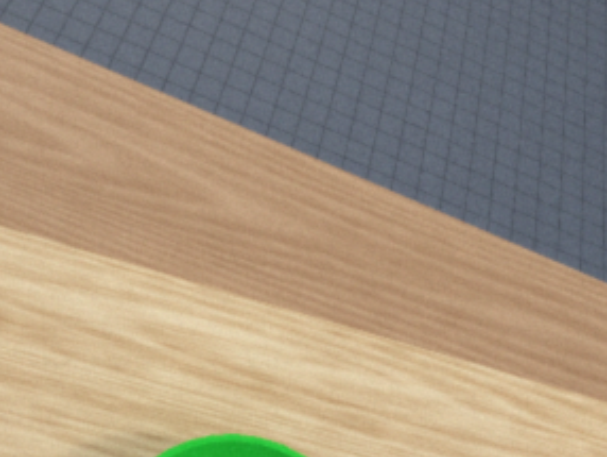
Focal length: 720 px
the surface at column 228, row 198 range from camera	383mm
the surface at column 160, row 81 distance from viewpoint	1521mm
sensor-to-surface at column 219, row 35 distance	1659mm
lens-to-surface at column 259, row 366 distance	335mm
